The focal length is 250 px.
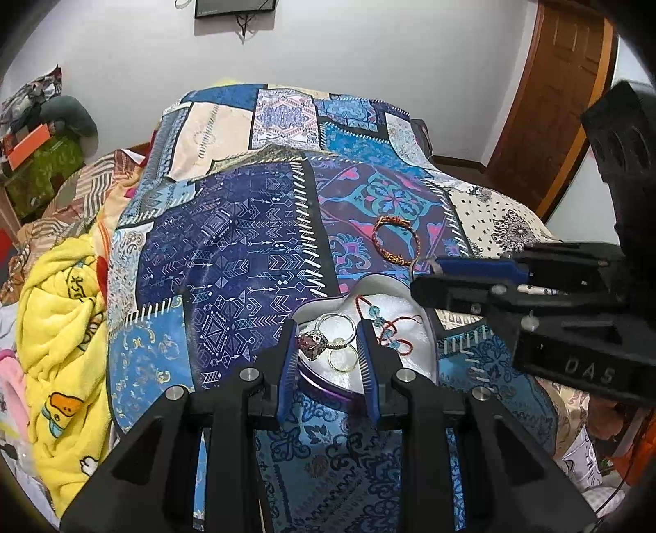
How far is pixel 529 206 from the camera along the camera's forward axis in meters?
1.420

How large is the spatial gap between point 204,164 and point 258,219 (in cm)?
28.5

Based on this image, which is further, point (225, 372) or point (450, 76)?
point (450, 76)

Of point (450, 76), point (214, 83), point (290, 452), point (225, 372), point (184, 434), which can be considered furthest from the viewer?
point (450, 76)

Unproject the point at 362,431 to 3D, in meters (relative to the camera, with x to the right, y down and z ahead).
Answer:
(0.021, 0.105, 0.131)

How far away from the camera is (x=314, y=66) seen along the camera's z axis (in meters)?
1.073

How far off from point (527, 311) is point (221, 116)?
664 mm

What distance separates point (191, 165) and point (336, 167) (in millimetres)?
295

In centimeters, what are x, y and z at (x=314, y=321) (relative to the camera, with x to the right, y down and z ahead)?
(-0.9, 3.5, 15.3)

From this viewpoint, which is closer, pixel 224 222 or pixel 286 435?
pixel 286 435

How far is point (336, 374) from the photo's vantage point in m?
0.136

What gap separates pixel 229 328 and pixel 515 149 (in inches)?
88.83

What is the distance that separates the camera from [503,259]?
114 mm

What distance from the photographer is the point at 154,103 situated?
0.920 meters

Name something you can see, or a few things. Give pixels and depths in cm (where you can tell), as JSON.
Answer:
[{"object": "yellow blanket", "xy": [61, 328]}, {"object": "silver bangle", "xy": [336, 328]}, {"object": "heart-shaped jewelry box", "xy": [414, 356], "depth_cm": 14.4}, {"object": "pink stone", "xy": [313, 344], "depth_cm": 14.5}, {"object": "thin gold ring", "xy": [344, 360]}]

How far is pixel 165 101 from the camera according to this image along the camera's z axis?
0.947 meters

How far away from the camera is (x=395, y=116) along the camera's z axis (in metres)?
0.705

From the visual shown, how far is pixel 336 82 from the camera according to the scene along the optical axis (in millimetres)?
1182
